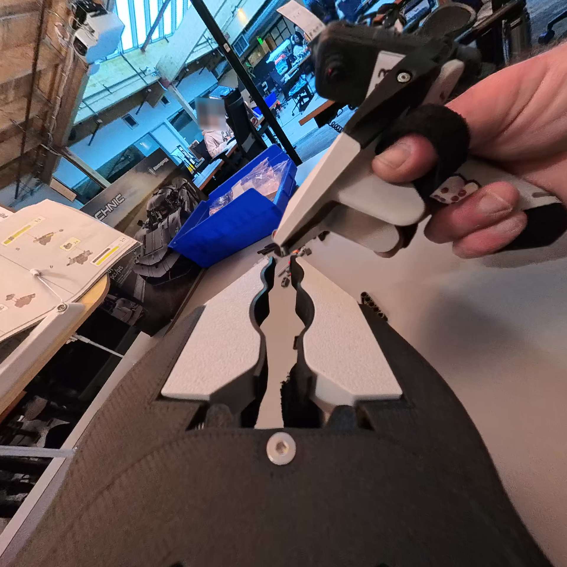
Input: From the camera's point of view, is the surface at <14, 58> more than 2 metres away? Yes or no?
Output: yes
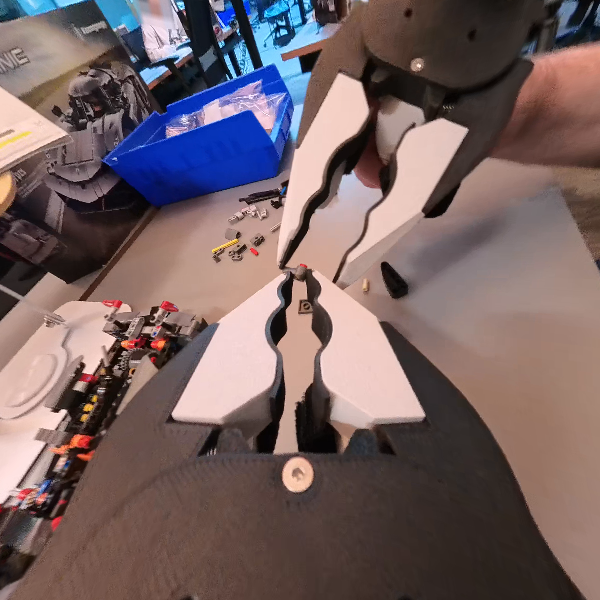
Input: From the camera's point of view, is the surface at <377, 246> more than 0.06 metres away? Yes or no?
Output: yes
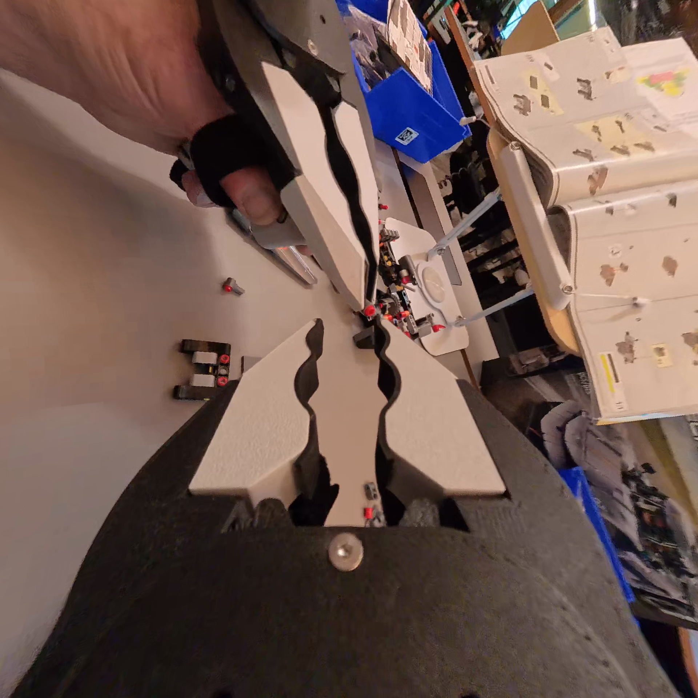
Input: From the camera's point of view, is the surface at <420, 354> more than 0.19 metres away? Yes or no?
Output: no
